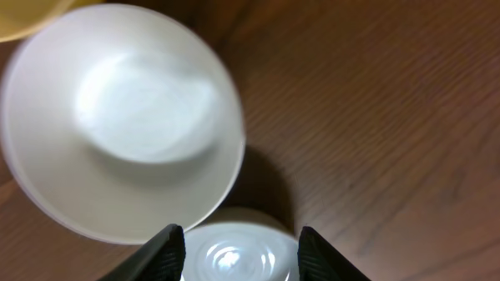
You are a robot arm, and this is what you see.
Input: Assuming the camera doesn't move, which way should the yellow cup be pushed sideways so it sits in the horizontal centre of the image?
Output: right
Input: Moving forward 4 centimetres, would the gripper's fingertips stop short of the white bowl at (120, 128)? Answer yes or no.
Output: yes
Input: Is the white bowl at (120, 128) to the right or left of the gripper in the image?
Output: left
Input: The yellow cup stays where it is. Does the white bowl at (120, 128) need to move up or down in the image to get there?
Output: up
